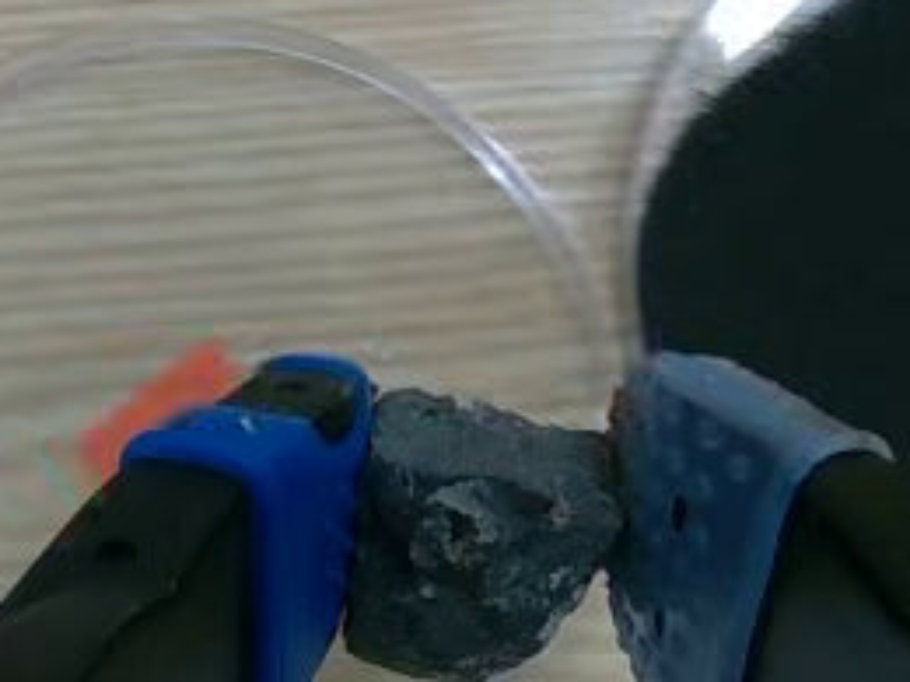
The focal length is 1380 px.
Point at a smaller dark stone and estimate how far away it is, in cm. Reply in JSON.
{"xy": [484, 512], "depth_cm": 12.7}
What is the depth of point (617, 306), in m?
0.158
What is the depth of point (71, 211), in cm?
16.2
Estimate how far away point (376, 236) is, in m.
0.160
